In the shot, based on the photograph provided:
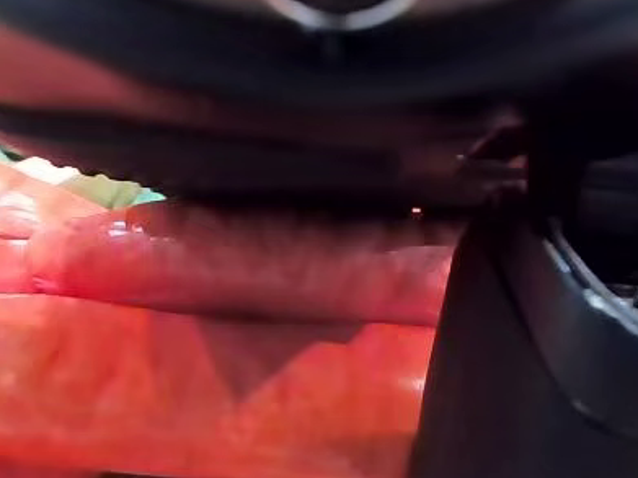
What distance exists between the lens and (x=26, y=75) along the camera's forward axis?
5.5 centimetres

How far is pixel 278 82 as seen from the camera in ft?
0.163

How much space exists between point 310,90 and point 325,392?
1.96 inches

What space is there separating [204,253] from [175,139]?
0.090 feet

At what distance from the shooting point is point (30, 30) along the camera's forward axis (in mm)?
49

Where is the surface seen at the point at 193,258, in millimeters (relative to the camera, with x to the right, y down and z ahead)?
(-22, 4, 86)

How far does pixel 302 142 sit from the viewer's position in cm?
6.1

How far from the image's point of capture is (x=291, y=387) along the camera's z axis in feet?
0.262

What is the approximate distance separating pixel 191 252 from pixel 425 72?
0.053 meters

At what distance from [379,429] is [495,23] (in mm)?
60

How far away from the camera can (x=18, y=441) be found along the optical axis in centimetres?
7.8

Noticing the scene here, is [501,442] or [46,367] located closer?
[501,442]

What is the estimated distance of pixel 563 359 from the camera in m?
0.045

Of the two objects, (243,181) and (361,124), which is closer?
(361,124)

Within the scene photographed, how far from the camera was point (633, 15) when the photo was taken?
4.4cm

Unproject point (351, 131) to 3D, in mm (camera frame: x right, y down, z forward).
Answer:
(4, -12, 56)

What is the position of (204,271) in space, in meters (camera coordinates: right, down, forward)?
(-0.020, 0.006, 0.085)

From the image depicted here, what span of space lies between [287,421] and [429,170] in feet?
0.149

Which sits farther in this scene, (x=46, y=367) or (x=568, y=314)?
(x=46, y=367)

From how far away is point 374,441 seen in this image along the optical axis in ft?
0.252
